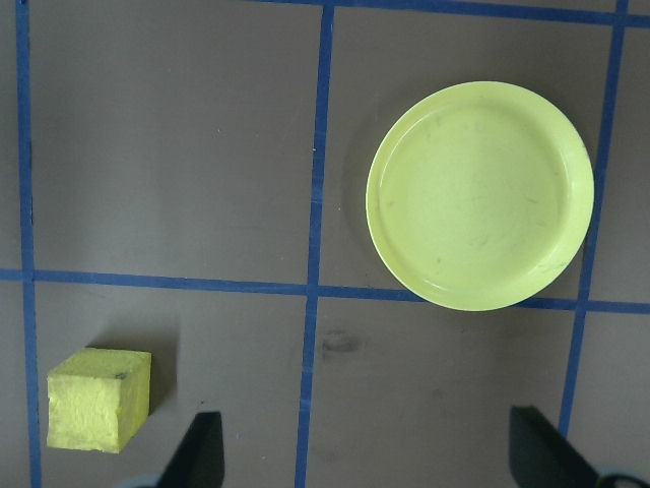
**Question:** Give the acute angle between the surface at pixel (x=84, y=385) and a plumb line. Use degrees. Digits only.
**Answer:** 88

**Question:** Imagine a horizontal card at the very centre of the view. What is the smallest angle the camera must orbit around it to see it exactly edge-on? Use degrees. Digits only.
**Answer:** 81

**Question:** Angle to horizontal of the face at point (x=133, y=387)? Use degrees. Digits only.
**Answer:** 87

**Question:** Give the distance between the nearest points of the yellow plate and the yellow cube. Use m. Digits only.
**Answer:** 0.216

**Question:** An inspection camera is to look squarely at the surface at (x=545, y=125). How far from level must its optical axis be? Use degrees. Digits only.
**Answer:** 65

